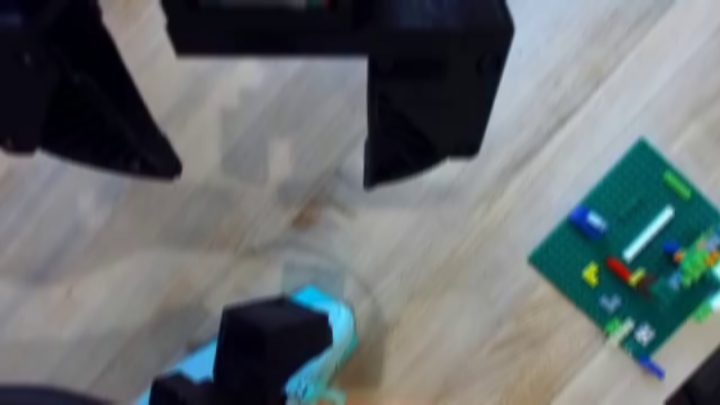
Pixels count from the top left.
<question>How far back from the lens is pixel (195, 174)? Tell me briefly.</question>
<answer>The distance from the camera to pixel (195, 174) is 39 cm.</answer>
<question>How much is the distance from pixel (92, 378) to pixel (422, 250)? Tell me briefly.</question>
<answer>The distance from pixel (92, 378) to pixel (422, 250) is 36 cm.</answer>
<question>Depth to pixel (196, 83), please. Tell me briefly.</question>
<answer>The camera is separated from pixel (196, 83) by 39 cm.</answer>
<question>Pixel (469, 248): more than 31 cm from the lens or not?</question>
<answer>Yes.</answer>
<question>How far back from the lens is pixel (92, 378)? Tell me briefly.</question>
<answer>In this image, the depth of pixel (92, 378) is roughly 42 cm.</answer>
